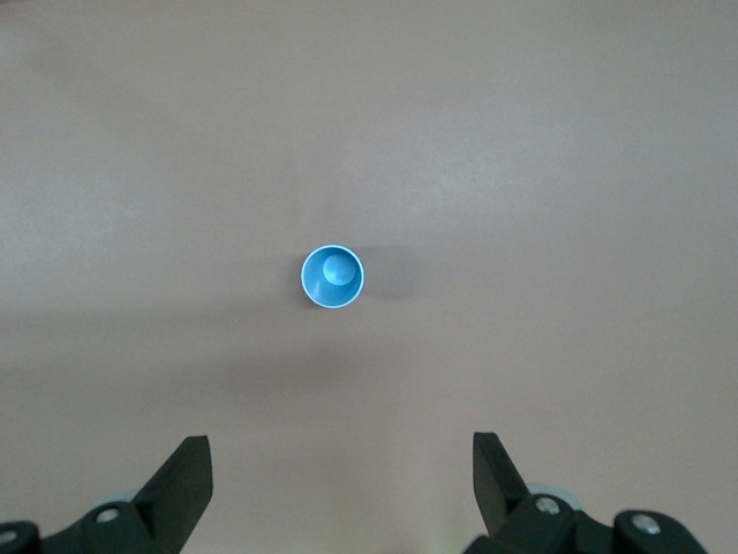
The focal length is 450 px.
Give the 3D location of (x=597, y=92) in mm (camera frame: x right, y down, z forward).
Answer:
(315, -259, 618)

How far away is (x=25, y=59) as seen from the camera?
0.637m

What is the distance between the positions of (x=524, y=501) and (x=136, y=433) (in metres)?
0.746

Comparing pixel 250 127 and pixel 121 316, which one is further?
pixel 121 316

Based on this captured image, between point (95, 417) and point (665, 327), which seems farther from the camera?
point (95, 417)

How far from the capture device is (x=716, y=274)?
25.29 inches

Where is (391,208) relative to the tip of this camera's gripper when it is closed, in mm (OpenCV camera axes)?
(39, -162, 483)

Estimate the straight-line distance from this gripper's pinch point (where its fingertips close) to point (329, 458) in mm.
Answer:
580

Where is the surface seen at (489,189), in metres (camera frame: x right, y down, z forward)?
(0.168, -0.127, 0.639)

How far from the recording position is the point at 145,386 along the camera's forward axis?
2.271 feet

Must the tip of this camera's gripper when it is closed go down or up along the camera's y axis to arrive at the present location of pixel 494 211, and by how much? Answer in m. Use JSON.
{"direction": "up", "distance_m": 0.156}

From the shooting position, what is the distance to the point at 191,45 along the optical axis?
0.627 meters

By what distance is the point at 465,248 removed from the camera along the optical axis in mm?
651

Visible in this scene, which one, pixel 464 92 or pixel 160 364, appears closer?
pixel 464 92

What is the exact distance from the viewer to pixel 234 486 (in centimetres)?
70.8

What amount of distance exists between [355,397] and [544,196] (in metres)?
0.408

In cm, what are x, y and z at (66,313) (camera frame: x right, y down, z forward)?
(-47.1, 5.3, 68.2)

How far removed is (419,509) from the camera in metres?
0.703

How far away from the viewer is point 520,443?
68.3 cm

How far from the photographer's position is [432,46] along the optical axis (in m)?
0.617

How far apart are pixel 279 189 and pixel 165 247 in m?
0.194

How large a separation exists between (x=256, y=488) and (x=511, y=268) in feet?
1.722

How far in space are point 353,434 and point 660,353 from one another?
1.567ft

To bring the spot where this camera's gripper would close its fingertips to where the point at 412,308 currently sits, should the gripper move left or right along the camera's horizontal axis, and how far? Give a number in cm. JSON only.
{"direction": "right", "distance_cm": 7.1}

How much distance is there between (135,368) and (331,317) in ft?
1.044
